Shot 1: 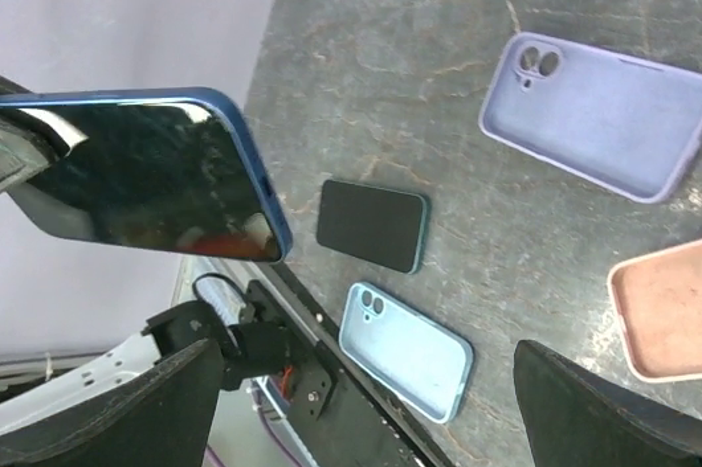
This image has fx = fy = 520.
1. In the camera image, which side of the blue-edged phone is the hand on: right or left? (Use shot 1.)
right
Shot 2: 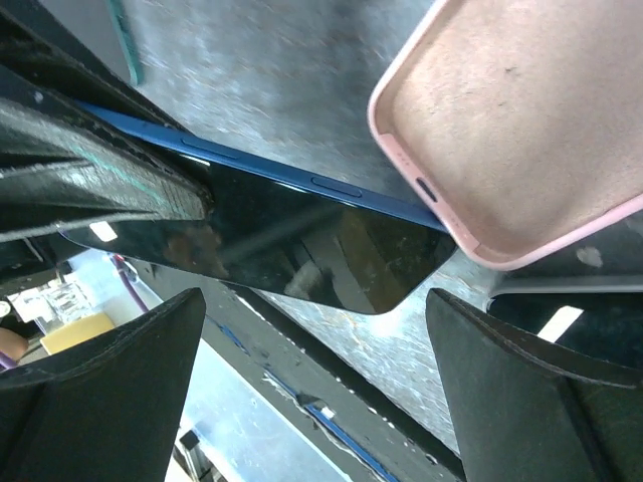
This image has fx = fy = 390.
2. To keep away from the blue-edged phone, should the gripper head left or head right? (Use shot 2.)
right
